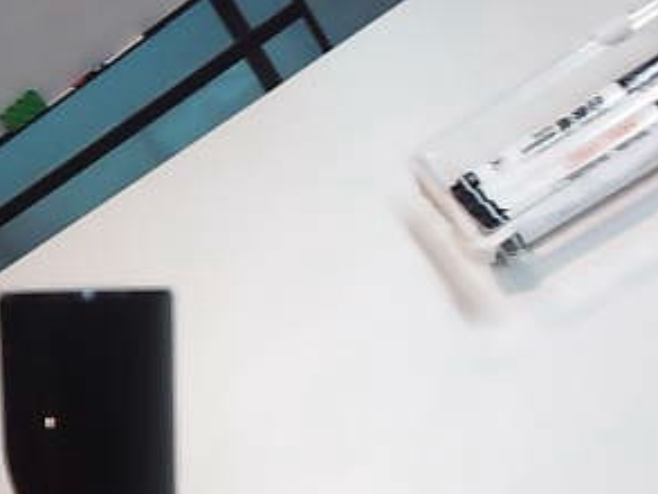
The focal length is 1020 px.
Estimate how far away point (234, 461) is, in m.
0.429
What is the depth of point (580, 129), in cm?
42.9
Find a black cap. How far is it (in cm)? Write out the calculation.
Location: (86, 351)
Endpoints: (7, 461), (173, 459)
Apparent size = √((173 - 7)² + (461 - 459)²) = 166 px
True size ≈ 1.5 cm
Distance = focal length × true size / apparent size = 1020 × 1.5 / 166 = 9.2 cm
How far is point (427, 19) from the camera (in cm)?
67.0
